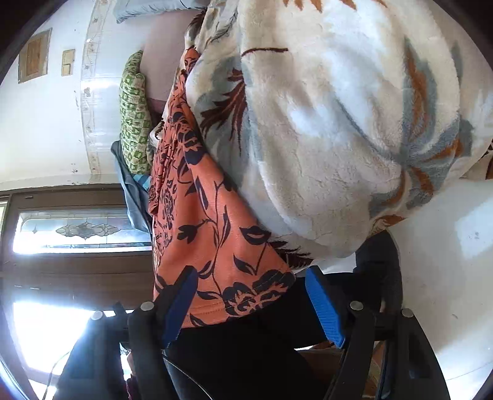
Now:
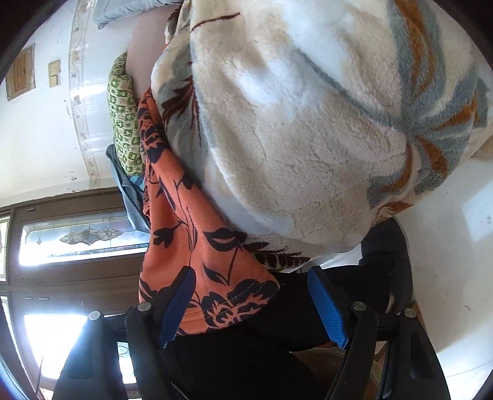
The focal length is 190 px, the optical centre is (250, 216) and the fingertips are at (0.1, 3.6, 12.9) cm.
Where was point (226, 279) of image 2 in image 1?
[254, 269]
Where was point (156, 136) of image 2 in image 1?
[196, 140]
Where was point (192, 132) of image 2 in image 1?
[231, 143]
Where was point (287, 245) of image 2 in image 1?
[301, 245]
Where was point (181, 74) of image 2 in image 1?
[220, 88]
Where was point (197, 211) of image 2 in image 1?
[235, 210]
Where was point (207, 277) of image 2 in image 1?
[236, 267]
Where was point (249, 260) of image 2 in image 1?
[274, 254]
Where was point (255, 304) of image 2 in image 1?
[276, 292]
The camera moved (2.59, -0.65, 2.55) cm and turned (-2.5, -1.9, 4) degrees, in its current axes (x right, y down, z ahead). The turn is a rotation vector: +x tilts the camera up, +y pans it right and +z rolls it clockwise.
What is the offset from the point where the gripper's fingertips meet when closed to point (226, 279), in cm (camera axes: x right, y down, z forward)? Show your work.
Same point in image 1: (254, 269)
Lens distortion: small
With the camera's turn undone = (254, 269) rotated by (2.5, 1.9, -4) degrees = (264, 260)
Parallax in x = 264 - 226 = 38 px
Pixels from centre = 264 - 250 = 14 px
Depth = (focal length · move right - pixels from centre · move ahead) / parallax = (190 · 2.59 - 14 · 2.55) / 38 = (492.1 - 35.7) / 38 = 456.4 / 38 = 12.0 cm
Right of the camera = (x - centre x) · depth / focal length = (226 - 250) · 12.0 / 190 = -1.5 cm
Down from the camera = (y - centre y) · depth / focal length = (279 - 216) · 12.0 / 190 = 4.0 cm
From the fingertips = (right, down, depth) - fingertips = (-1.5, 4.0, 12.0) - (0.1, 3.6, 12.9) = (-1.6, 0.4, -0.9) cm
Is that point where the fingertips would close? yes
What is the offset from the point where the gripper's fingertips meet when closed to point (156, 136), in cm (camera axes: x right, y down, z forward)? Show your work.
Same point in image 1: (196, 140)
Lens distortion: too large to triangulate
Depth ≈ 12.7 cm
Right of the camera ≈ -7.4 cm
Down from the camera ≈ -6.4 cm
From the fingertips = (right, down, depth) - fingertips = (-7.4, -6.4, 12.7) - (0.1, 3.6, 12.9) = (-7.5, -10.0, -0.2) cm
Is that point where the fingertips would close? no
